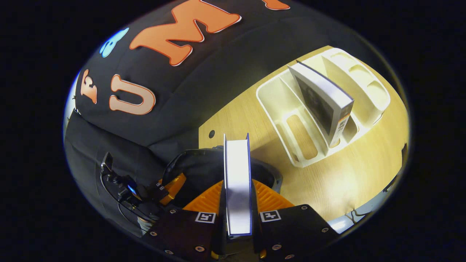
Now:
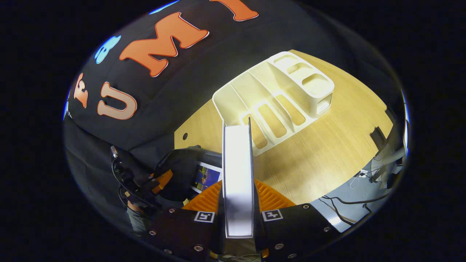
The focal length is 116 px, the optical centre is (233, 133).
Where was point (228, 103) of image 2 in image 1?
[273, 99]
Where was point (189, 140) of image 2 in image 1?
[216, 139]
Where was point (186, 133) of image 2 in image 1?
[213, 131]
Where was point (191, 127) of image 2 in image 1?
[219, 124]
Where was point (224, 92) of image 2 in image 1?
[271, 85]
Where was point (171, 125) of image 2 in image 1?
[195, 121]
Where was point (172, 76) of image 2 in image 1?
[198, 65]
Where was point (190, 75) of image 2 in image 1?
[221, 65]
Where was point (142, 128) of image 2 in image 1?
[162, 124]
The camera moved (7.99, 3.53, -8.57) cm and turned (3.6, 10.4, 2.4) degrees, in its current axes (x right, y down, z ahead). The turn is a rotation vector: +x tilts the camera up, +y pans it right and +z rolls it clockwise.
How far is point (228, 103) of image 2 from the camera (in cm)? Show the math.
Match in image 1: (273, 99)
Lens distortion: too large to triangulate
Estimated depth ≈ 43.2 cm
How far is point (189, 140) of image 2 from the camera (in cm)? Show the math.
Match in image 1: (216, 139)
Lens distortion: small
With the camera's turn undone = (216, 139) rotated by (-3.6, -10.4, -2.4) degrees = (194, 148)
Parallax in y = 148 - 140 = 8 px, too small to triangulate
Estimated depth ≈ 69.2 cm
